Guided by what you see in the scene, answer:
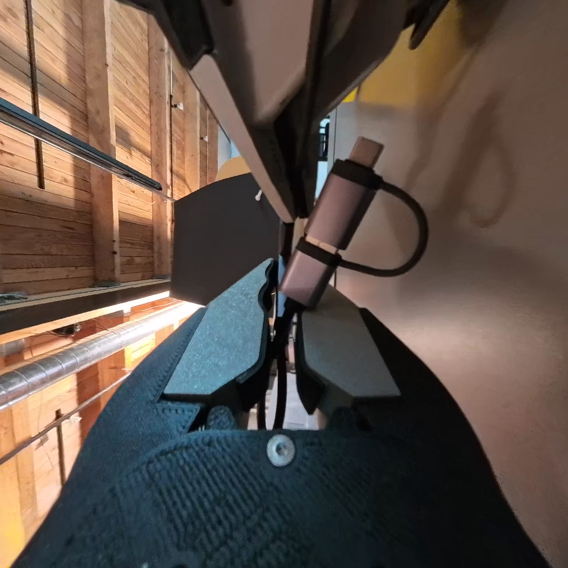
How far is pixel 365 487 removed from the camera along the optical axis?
0.04 metres

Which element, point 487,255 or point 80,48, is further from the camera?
point 80,48

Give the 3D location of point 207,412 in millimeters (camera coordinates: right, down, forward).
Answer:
(-20, 33, 62)

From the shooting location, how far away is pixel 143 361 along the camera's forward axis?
0.238ft

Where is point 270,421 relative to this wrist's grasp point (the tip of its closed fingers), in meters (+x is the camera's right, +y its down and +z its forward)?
(-0.041, 0.436, 0.577)

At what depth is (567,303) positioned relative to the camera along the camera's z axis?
6.1 cm

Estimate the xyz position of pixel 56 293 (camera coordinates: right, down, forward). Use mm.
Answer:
(-2396, 101, 2508)

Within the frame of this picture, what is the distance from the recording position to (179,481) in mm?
45

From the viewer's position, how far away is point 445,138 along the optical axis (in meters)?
0.12

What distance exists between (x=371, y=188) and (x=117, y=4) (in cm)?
548.4

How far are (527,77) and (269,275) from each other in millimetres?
112

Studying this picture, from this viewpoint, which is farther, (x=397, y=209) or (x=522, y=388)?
(x=397, y=209)

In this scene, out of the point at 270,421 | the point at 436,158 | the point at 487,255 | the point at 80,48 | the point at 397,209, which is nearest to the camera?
the point at 487,255

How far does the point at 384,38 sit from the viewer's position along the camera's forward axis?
3.15 inches

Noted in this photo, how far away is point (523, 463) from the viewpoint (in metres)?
0.07

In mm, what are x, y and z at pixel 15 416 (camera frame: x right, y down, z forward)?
(-2185, 1083, 1941)

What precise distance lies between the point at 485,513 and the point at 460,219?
0.10m

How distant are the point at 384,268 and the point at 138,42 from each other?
18.537ft

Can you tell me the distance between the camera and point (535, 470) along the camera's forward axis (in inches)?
2.65

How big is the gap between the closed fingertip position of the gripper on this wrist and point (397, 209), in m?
0.09

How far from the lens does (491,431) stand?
0.08 metres

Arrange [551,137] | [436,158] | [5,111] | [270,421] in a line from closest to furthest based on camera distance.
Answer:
1. [551,137]
2. [436,158]
3. [270,421]
4. [5,111]

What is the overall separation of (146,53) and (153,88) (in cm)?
49.7

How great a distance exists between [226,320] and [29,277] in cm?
336.2

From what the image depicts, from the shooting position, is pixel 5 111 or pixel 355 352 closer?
pixel 355 352

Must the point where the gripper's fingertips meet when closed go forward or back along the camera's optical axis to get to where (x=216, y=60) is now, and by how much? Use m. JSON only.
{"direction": "back", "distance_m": 0.074}

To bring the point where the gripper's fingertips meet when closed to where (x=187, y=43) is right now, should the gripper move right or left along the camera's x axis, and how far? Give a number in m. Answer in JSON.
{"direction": "left", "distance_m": 0.032}
